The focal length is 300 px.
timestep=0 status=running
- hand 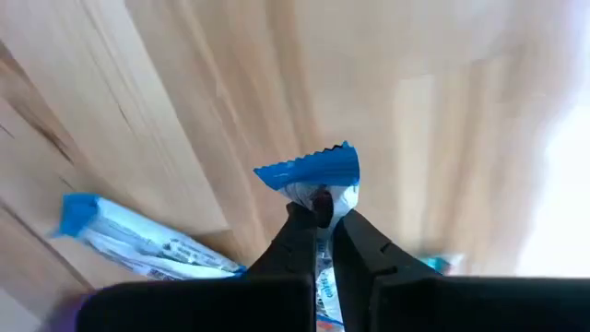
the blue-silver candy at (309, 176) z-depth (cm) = 9.8
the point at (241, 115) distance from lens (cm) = 12.1
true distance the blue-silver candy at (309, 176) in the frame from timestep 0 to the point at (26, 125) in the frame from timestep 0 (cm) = 11.2
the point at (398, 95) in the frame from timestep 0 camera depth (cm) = 12.3
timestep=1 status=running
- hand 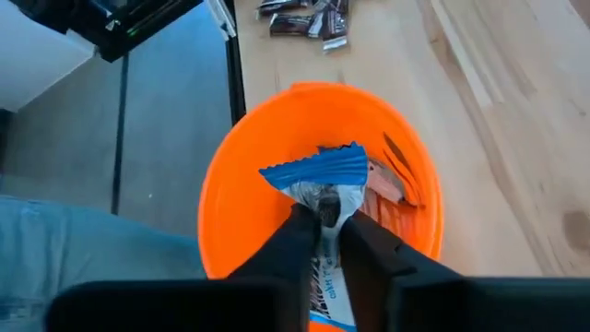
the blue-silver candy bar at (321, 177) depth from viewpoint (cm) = 10.0
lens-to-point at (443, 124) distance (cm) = 25.8
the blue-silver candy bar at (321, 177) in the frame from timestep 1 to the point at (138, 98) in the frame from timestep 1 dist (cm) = 206.8
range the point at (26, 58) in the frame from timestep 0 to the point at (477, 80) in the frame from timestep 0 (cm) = 16.9
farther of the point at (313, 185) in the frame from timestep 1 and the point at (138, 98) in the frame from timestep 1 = point at (138, 98) in the frame from timestep 1
